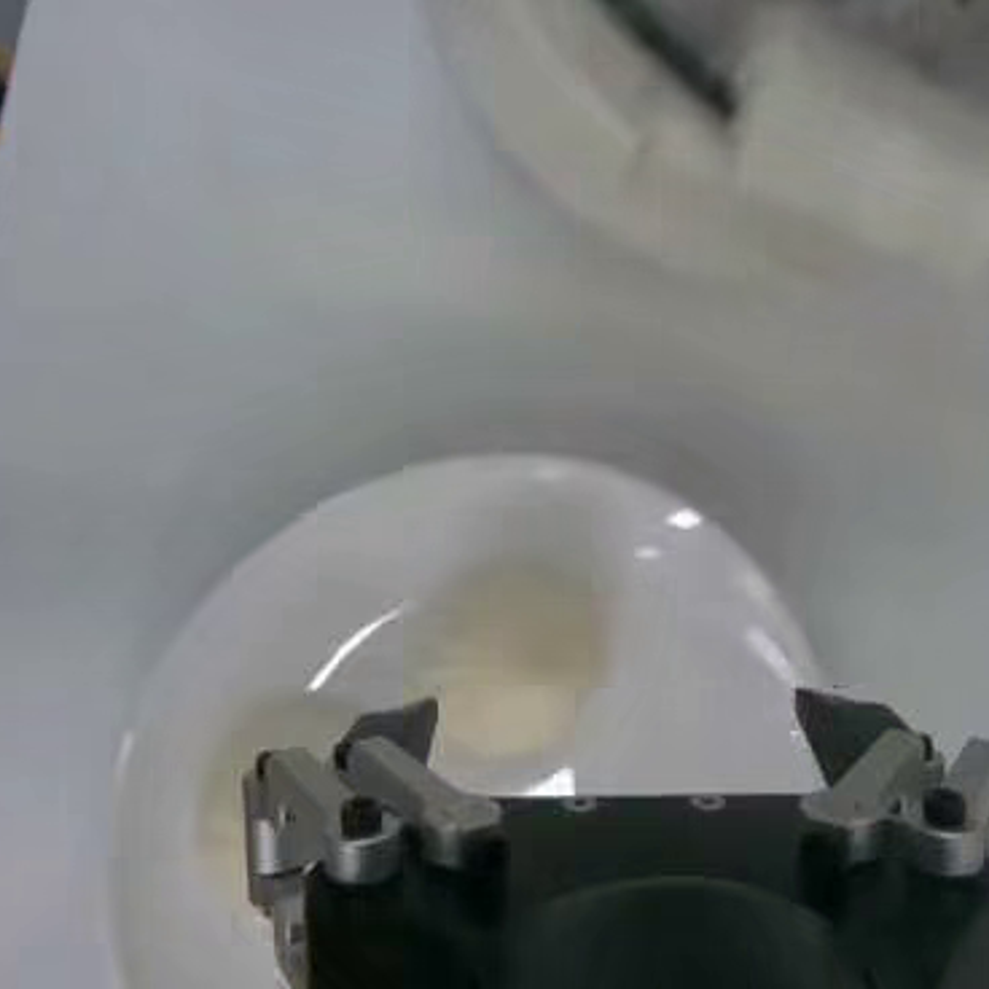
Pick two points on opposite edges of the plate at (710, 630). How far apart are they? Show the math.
Physical size ~ 27.6 cm
Opposite edges: (116, 802), (761, 576)
Size in pixels = sqrt((761 - 116)**2 + (802 - 576)**2) = 683 px
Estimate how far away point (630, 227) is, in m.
0.377
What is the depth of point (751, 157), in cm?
21.8
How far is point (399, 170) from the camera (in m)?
0.382
